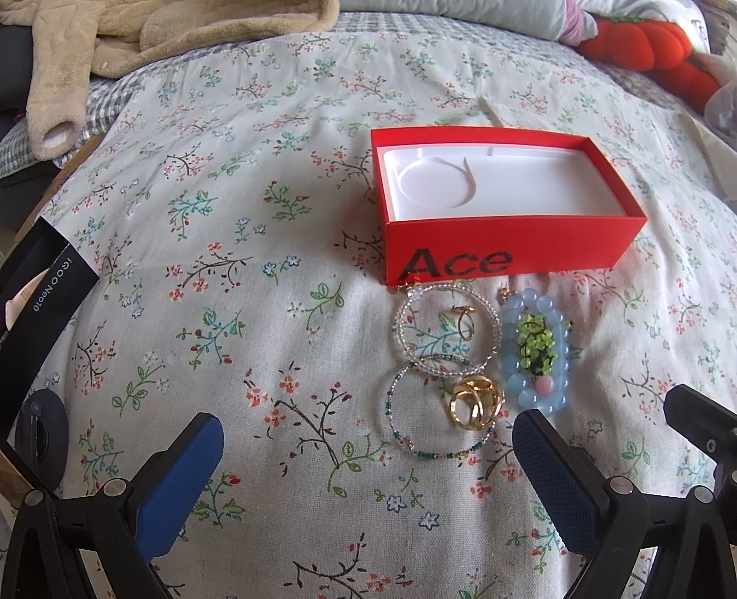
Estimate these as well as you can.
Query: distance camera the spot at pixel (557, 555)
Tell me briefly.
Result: The spot at pixel (557, 555) is at a depth of 12.0 cm.
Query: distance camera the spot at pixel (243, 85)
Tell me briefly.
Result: The spot at pixel (243, 85) is at a depth of 39.0 cm.
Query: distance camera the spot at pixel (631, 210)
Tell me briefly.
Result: The spot at pixel (631, 210) is at a depth of 17.8 cm.
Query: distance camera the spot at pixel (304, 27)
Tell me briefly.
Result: The spot at pixel (304, 27) is at a depth of 36.1 cm.
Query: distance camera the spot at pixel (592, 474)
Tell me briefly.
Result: The spot at pixel (592, 474) is at a depth of 6.5 cm.
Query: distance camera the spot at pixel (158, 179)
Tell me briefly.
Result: The spot at pixel (158, 179) is at a depth of 26.6 cm.
